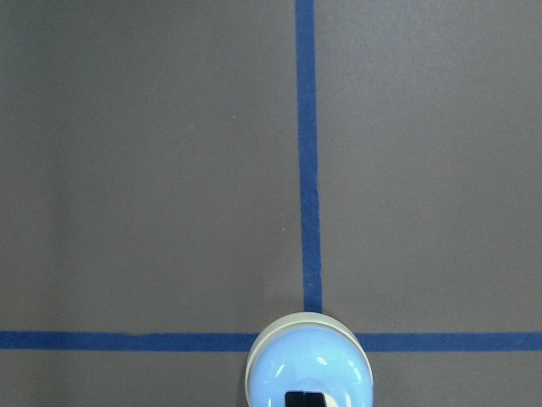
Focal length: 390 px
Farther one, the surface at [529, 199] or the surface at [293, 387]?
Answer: It's the surface at [529, 199].
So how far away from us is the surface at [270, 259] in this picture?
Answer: Maybe 8.3 inches.
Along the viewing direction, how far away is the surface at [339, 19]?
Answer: Roughly 8.3 inches from the viewpoint.
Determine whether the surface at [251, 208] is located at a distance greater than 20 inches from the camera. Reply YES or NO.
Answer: NO
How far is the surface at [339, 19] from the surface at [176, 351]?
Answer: Just about 7.8 inches.
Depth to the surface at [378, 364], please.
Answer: Estimated at 8.2 inches.
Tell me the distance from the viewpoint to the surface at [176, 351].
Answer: Close to 8.3 inches.
